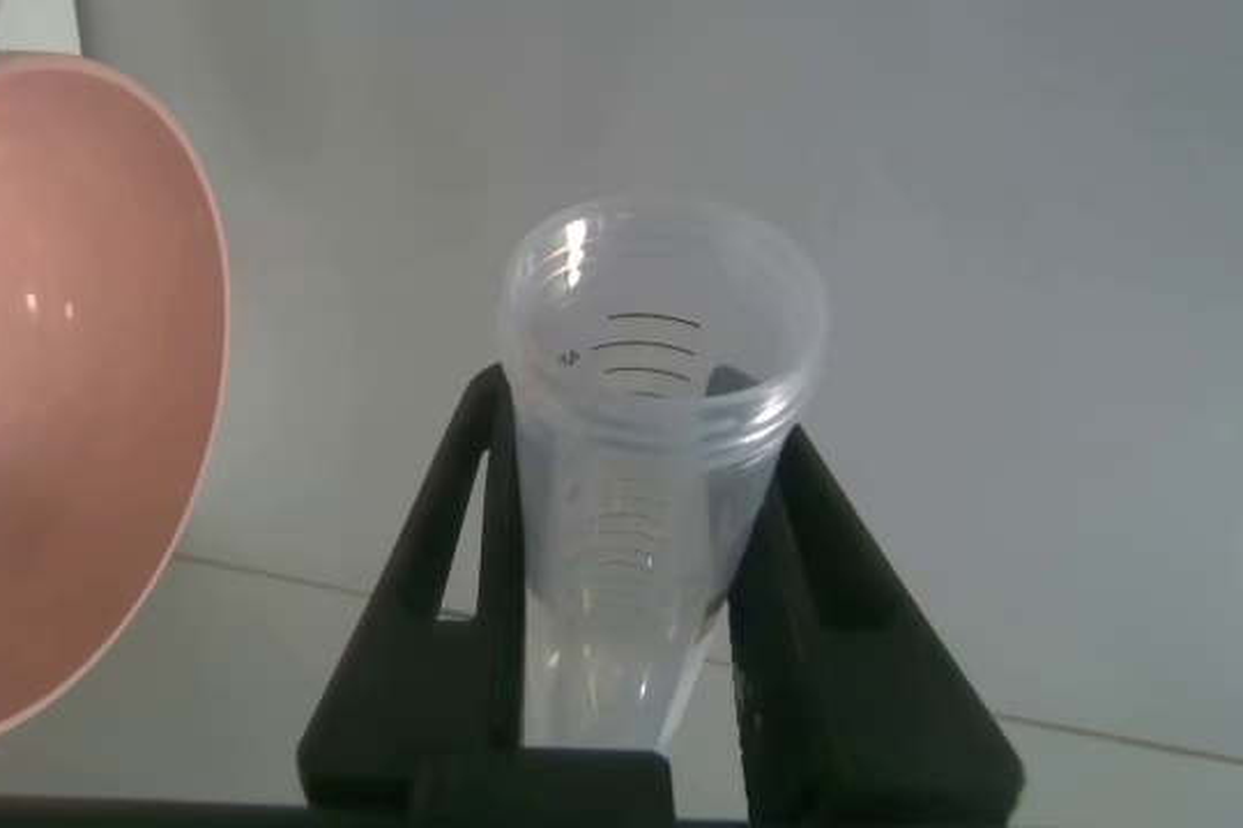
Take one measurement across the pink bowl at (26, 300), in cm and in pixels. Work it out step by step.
True size: about 14.3 cm
Edge pixels: (26, 56), (26, 716)
Apparent size = 716 - 56 = 660 px
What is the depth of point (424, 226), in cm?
27.5
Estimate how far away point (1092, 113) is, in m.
0.240
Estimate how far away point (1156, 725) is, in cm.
38.9
